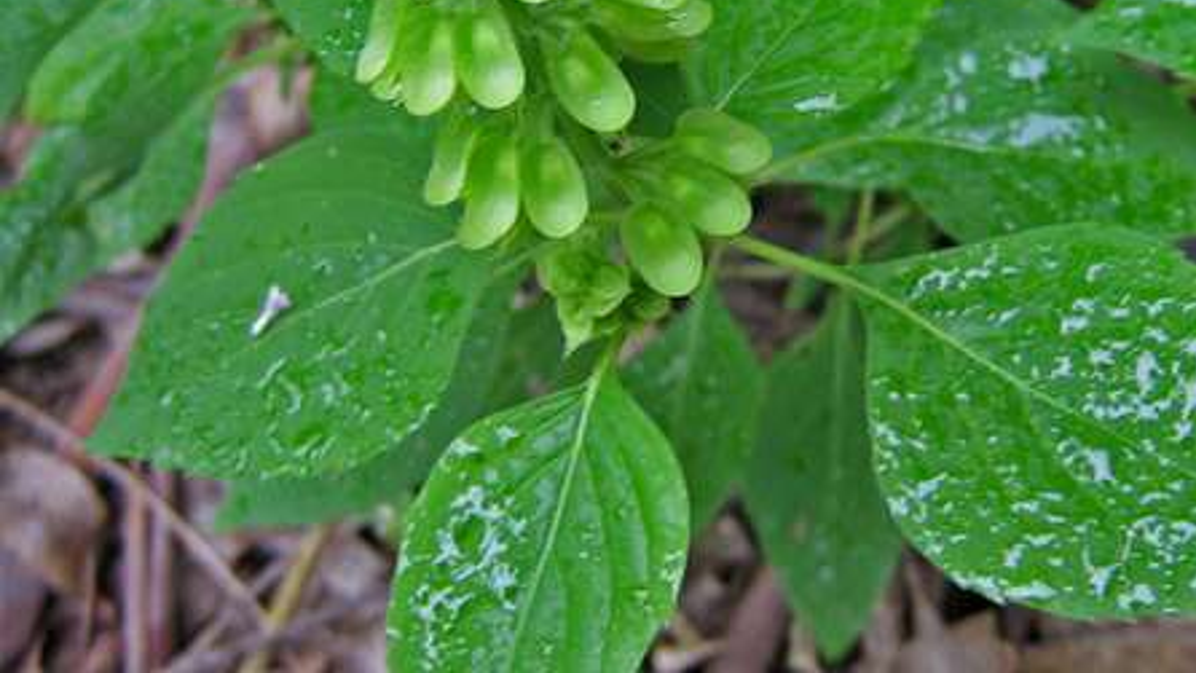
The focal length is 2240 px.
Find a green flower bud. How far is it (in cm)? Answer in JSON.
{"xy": [492, 191], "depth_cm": 21.6}
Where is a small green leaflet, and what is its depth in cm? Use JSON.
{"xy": [1106, 435], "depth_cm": 23.0}
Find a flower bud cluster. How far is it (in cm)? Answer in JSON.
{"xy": [529, 36], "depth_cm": 21.5}
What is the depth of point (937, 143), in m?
0.284
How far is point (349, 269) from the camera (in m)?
0.254
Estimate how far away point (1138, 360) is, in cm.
23.1
